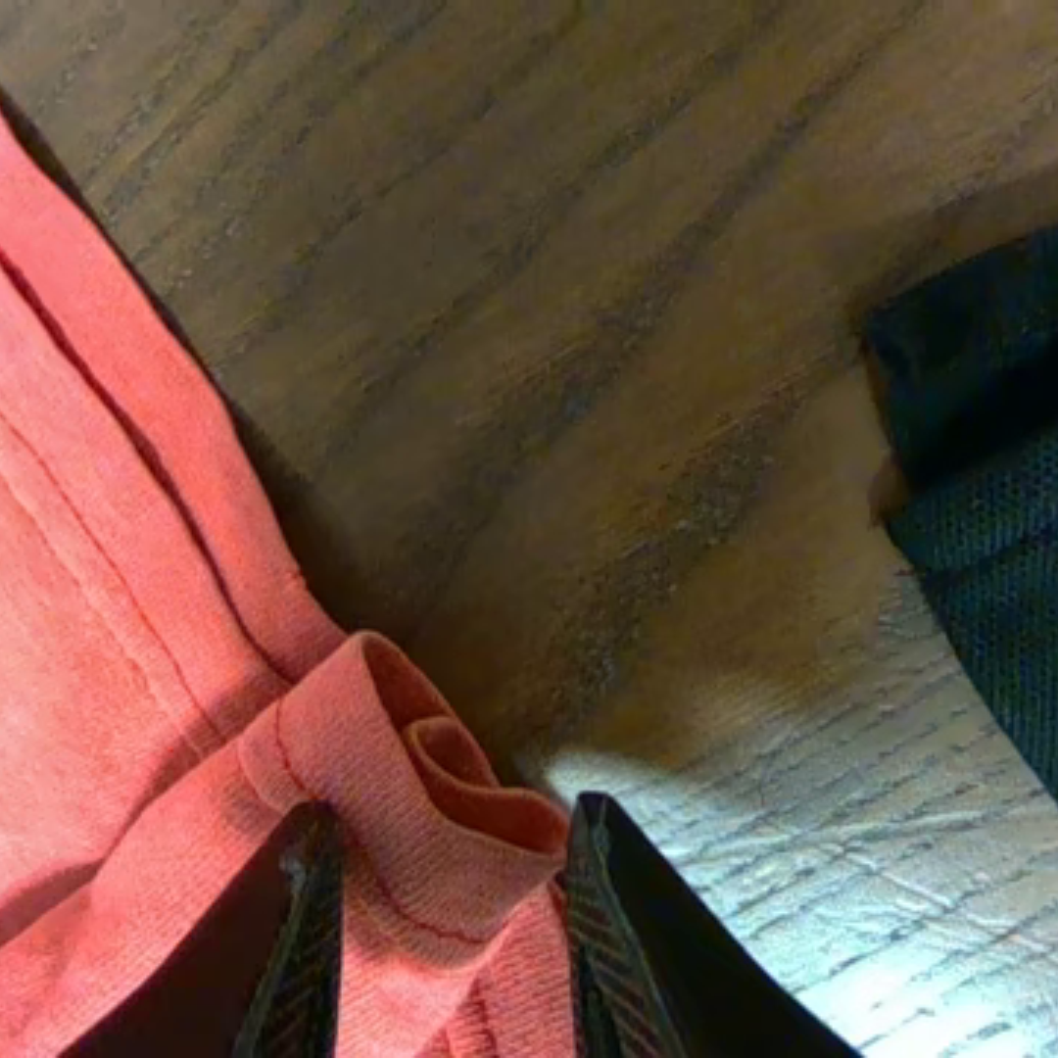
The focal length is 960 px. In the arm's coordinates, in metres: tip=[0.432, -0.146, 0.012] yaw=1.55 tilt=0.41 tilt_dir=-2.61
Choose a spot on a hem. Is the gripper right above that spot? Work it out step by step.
Hem: pixel (395, 768)
Spot straight below the gripper: (458, 849)
Gap right in the picture ≈ -0.006 m
Gap up in the picture ≈ 0.009 m
Picture right, in the arm's axes = (cos(yaw), sin(yaw)) = (cos(1.55), sin(1.55)) = (0.021, 1.000)
Picture up, in the arm's axes = (-sin(yaw), cos(yaw)) = (-1.000, 0.021)
Move = gap right · picture right + gap up · picture up = -0.006 · (0.021, 1.000) + 0.009 · (-1.000, 0.021) = (-0.009, -0.006) m
Target = tip + move = (0.432, -0.146) + (-0.009, -0.006) = (0.423, -0.152) m
Length of the move = √((-0.009)² + (-0.006)²) = 0.011 m
Lined up (within 0.02 m)? 0.011 < 0.02, so yes
